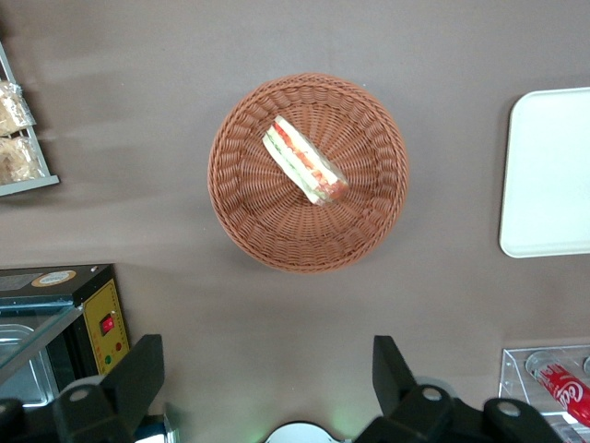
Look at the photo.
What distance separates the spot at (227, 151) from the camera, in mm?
Around 532 millimetres.

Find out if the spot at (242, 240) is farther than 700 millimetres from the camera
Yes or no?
no

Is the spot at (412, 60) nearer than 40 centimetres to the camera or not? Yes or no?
no

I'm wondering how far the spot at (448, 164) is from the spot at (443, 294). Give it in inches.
About 9 inches.

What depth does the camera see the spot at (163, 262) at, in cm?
That's 62 centimetres.

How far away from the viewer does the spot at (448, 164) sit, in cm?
57 centimetres.

